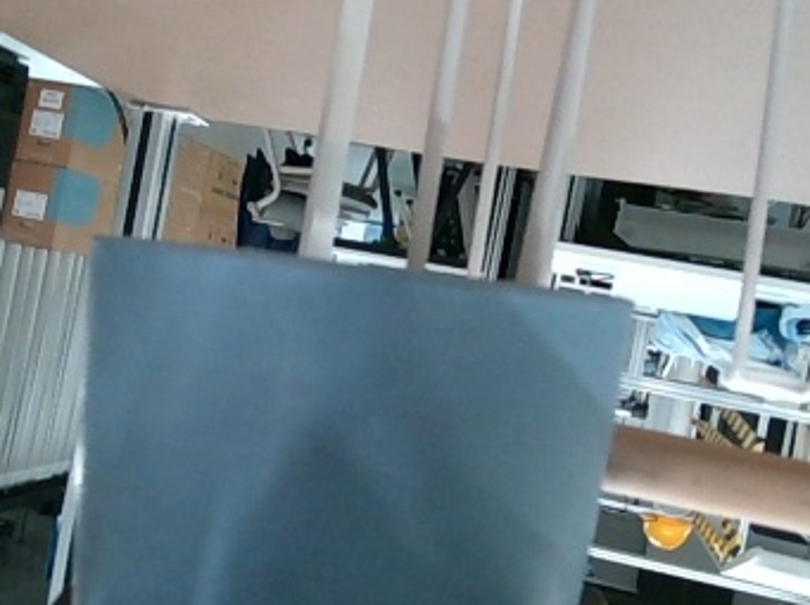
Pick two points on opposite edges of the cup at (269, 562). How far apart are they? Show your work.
Physical size ~ 6.7 cm
Endpoints: (75, 551), (583, 580)
Size in the image = sqrt((583 - 75)**2 + (580 - 551)**2) = 509 px
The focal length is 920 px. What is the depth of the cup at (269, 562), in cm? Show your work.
Depth = focal length * physical size / size in the image = 920 * 6.7 / 509 = 12.1 cm
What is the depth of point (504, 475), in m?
0.116
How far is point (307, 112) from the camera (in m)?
0.798
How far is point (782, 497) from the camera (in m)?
0.169
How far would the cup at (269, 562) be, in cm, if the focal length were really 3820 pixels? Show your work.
Depth = focal length * physical size / size in the image = 3820 * 6.7 / 509 = 50.3 cm
